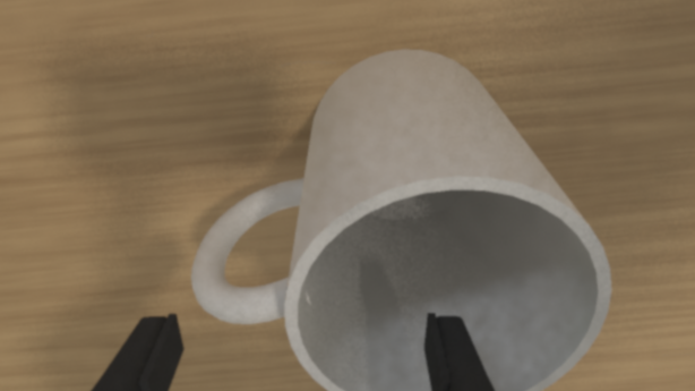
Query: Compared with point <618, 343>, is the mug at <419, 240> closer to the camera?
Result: yes
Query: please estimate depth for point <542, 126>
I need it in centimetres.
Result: Looks like 20.0 cm.
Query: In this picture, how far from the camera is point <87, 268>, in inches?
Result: 9.3 in.
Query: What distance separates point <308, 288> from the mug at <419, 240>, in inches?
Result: About 3.0 in.
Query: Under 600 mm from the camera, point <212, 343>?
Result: yes
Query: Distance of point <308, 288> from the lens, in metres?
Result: Approximately 0.138 m.
